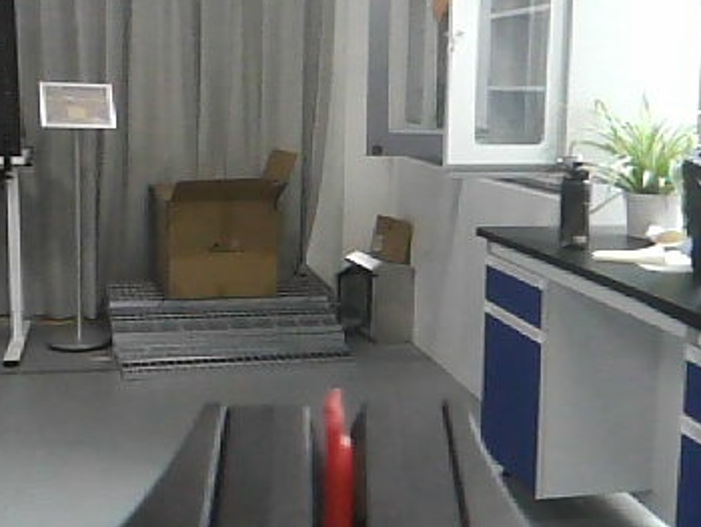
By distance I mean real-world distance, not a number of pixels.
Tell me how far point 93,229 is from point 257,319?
0.961 metres

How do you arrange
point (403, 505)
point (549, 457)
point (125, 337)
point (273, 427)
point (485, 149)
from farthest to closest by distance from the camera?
1. point (125, 337)
2. point (485, 149)
3. point (549, 457)
4. point (273, 427)
5. point (403, 505)

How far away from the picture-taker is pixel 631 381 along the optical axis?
261.7 centimetres

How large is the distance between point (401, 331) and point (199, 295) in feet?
3.008

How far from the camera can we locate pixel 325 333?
162.45 inches

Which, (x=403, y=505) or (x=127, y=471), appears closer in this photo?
(x=403, y=505)

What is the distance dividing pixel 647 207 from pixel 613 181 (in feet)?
0.369

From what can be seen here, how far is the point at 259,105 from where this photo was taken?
15.370 ft

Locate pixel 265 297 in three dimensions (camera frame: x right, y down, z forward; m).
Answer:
(-0.372, 0.149, 4.285)

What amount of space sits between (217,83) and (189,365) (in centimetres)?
144.6

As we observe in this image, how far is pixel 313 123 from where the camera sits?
4.740 m

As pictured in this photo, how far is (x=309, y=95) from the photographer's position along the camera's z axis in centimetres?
471.1

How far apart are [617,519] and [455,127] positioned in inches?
45.60

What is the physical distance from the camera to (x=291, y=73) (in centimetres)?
467.1

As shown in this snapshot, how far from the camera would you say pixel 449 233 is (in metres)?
3.975

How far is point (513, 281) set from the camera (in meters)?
2.711

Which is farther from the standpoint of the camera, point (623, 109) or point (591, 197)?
point (623, 109)

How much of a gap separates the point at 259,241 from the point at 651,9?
6.405ft

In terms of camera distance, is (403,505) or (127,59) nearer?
(403,505)

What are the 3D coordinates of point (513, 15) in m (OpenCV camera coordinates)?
(0.476, -0.726, 2.868)

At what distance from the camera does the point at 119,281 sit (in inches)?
185.02

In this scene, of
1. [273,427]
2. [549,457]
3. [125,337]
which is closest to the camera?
[273,427]

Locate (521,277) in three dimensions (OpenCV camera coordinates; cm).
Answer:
(45.9, 3.8, 266.6)
